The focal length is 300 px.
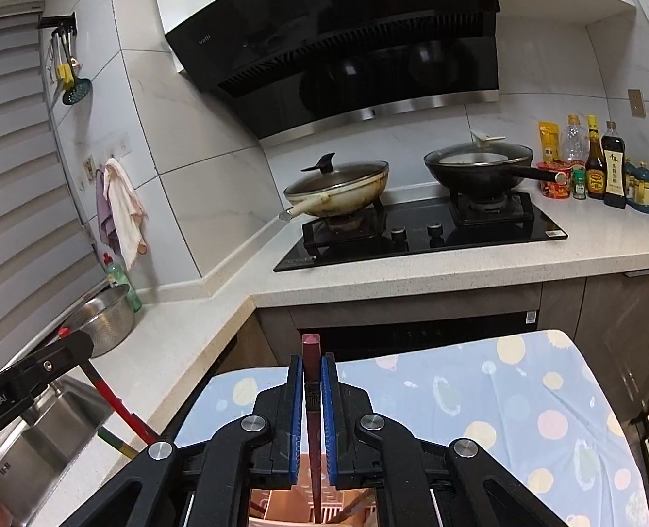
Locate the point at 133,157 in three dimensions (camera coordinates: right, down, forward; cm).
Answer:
(-49.6, -29.2, 64.4)

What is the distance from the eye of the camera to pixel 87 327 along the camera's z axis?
601 mm

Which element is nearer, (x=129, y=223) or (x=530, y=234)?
(x=530, y=234)

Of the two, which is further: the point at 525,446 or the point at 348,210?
the point at 348,210

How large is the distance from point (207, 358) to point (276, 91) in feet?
2.76

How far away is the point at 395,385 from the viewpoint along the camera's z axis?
414mm

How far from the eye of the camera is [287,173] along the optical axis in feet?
3.89

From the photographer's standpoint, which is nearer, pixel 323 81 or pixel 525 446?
pixel 525 446

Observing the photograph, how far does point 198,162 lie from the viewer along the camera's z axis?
792 millimetres

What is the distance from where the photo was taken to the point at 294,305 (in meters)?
0.70

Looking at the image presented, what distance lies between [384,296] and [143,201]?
66.1 centimetres

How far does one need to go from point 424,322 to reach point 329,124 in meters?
0.75

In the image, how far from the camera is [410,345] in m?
0.67

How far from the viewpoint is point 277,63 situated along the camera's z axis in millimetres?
747

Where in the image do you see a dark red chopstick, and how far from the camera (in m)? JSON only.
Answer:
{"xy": [311, 353], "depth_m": 0.112}

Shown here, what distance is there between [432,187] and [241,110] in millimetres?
740

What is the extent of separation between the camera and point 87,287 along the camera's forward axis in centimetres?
80.3

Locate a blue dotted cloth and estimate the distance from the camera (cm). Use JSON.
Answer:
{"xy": [505, 401], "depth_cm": 32.8}

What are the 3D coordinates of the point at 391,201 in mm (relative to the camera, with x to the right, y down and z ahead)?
(246, -231, 1086)
